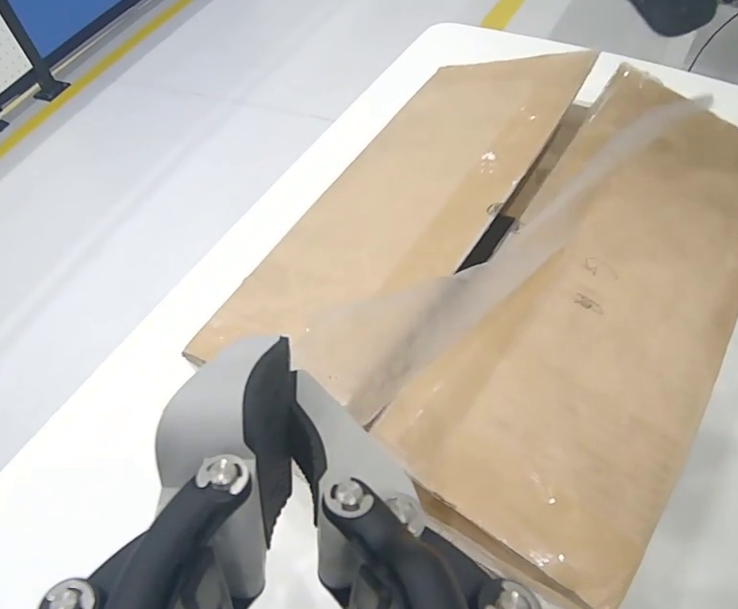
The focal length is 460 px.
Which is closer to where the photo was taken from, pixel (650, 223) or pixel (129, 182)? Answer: pixel (650, 223)
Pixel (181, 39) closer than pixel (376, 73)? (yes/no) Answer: no
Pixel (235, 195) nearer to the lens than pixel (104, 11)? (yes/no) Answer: yes
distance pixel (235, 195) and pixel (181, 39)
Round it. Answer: about 1.1 m
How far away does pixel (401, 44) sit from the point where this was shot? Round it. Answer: about 1.9 m
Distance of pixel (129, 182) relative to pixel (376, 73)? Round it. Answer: about 1.0 m
